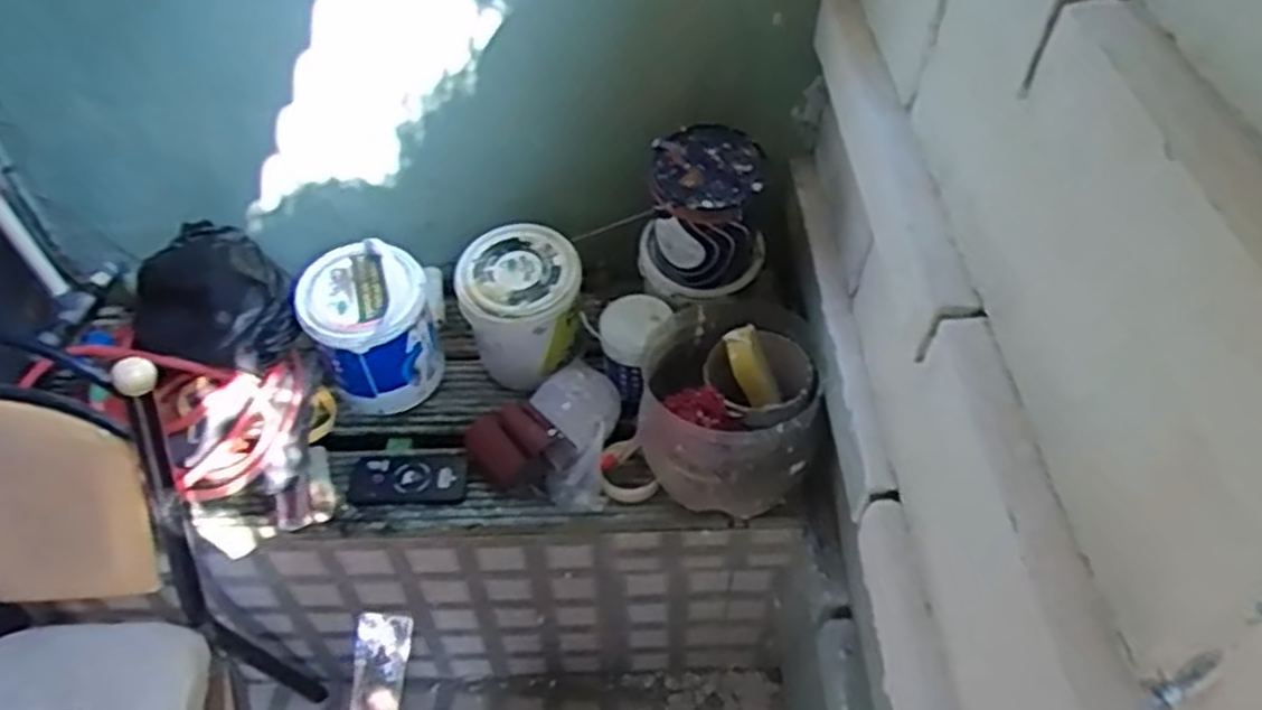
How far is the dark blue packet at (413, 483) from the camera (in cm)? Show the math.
Endpoints: (348, 481), (466, 478)
Actual span ≈ 17.3 cm
Span in pixels = √((466 − 348)² + (481 − 478)²) = 118 px
Focal length ≈ 880 px
Distance = focal length × actual span ÷ span in pixels = 880 × 17.3 ÷ 118 = 129.0 cm
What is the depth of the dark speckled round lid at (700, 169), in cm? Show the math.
Endpoints: (649, 175), (764, 175)
Actual span ≈ 15.3 cm
Span in pixels = 764 − 649 = 115 px
Distance = focal length × actual span ÷ span in pixels = 880 × 15.3 ÷ 115 = 117.1 cm
